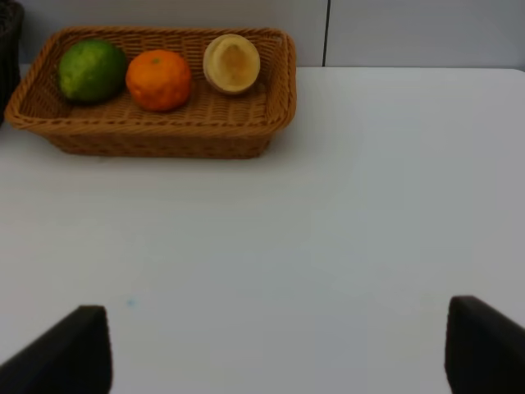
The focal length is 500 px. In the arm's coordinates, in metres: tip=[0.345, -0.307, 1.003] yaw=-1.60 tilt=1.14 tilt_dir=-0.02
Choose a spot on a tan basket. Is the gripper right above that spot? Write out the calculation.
Tan basket: pixel (165, 132)
Spot straight below the gripper: below the image
Offset right in the image ~ -0.099 m
Offset up in the image ~ 0.357 m
Image right, in the arm's axes = (cos(yaw), sin(yaw)) = (cos(-1.60), sin(-1.60)) = (-0.029, -1.000)
Image up, in the arm's axes = (-sin(yaw), cos(yaw)) = (1.000, -0.029)
Move = offset right * image right + offset up * image up = -0.099 * (-0.029, -1.000) + 0.357 * (1.000, -0.029) = (0.360, 0.089) m
Goal = tip + move = (0.345, -0.307) + (0.360, 0.089) = (0.705, -0.218) m
Distance to move = sqrt(0.360**2 + 0.089**2) = 0.371 m
Lined up (within 0.02 m)? 0.371 >= 0.02, so no
